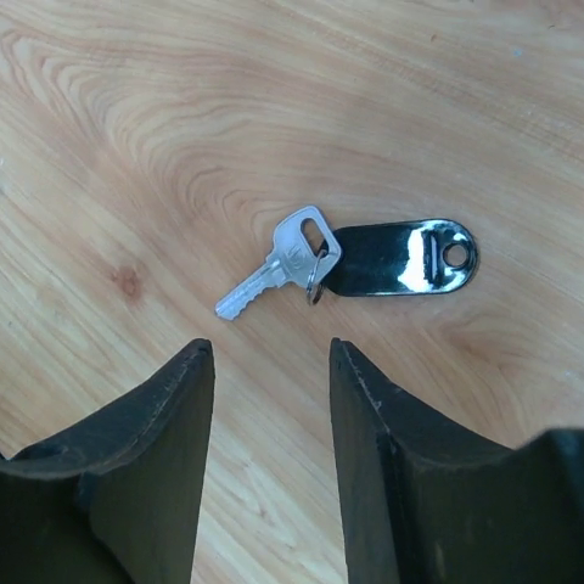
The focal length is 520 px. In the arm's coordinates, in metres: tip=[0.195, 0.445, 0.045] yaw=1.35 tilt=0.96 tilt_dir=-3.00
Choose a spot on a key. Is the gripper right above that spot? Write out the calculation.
Key: at (282, 264)
Going straight down, the gripper lands at: (296, 341)
Error right in the picture ≈ -0.003 m
Error up in the picture ≈ 0.026 m
Picture right, in the arm's axes = (cos(yaw), sin(yaw)) = (cos(1.35), sin(1.35)) = (0.219, 0.976)
Picture up, in the arm's axes = (-sin(yaw), cos(yaw)) = (-0.976, 0.219)
Move = error right * picture right + error up * picture up = -0.003 * (0.219, 0.976) + 0.026 * (-0.976, 0.219) = (-0.026, 0.003) m
New position = tip + move = (0.195, 0.445) + (-0.026, 0.003) = (0.169, 0.448) m
Distance to move = sqrt((-0.026)^2 + 0.003^2) = 0.026 m
Lined up (within 0.02 m)? 0.026 >= 0.02, so no
